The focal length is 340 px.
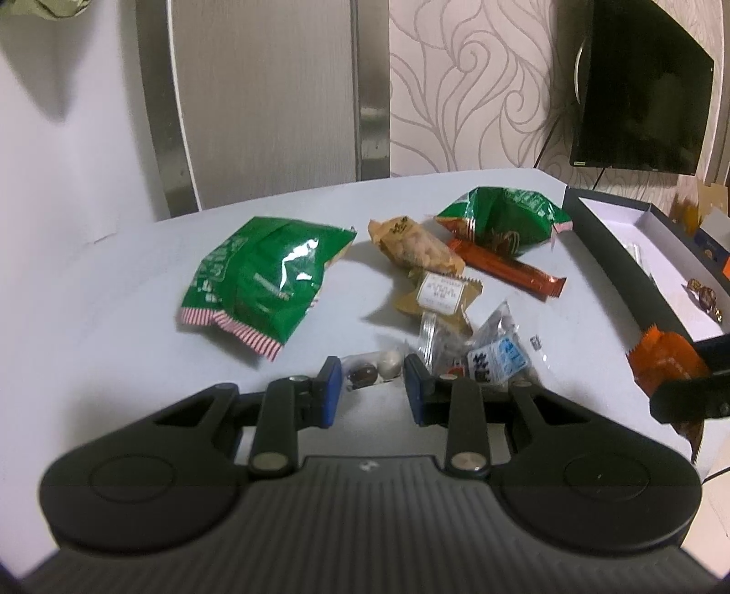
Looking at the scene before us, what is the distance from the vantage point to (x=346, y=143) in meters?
0.524

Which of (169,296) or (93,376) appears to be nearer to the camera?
(93,376)

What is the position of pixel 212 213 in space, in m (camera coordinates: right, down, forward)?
(-0.214, -0.095, 0.423)

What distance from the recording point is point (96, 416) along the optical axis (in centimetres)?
16.9

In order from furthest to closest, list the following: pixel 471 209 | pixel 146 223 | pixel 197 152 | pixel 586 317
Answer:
1. pixel 146 223
2. pixel 197 152
3. pixel 471 209
4. pixel 586 317

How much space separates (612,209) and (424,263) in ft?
1.121

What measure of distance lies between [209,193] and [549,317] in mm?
512

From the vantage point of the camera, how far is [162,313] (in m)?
0.261

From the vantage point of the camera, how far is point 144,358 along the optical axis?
0.217 m

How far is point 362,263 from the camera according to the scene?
1.044ft

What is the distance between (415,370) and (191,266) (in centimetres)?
28.7

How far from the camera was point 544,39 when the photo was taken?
0.528 m

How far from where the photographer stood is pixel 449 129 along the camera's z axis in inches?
24.09

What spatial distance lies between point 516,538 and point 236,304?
0.210 m

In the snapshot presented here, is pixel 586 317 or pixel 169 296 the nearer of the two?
pixel 586 317

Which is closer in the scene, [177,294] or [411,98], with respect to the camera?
[177,294]

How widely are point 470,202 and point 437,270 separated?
0.093m

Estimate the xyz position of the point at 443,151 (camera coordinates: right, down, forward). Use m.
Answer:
(0.150, -0.265, 0.638)

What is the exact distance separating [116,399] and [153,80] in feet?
1.433

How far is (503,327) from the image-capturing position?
0.206m

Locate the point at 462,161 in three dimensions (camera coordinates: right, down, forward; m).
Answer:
(0.195, -0.253, 0.664)

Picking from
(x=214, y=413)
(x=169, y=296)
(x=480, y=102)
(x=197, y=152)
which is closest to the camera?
(x=214, y=413)

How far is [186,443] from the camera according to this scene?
0.062 m
